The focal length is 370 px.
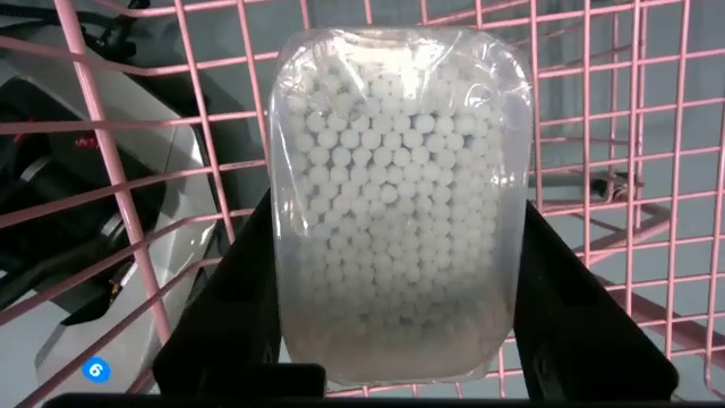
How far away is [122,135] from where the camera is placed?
1.778ft

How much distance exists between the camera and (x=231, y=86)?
2.332ft

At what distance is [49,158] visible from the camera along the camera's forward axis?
1.911 feet

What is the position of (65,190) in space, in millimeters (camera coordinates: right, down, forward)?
(-455, -21, 577)

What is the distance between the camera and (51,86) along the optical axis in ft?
1.777

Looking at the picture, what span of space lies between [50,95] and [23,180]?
0.147 meters

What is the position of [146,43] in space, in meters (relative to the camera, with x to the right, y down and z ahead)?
(-0.376, -0.284, 0.659)

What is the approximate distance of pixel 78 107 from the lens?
1.802 ft

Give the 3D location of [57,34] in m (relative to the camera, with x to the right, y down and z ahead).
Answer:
(-0.417, -0.235, 0.516)

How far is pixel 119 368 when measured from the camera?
63.5cm

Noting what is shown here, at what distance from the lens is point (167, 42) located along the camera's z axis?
70.0cm

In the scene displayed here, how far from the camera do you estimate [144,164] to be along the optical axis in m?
0.548

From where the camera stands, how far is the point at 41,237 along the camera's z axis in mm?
569
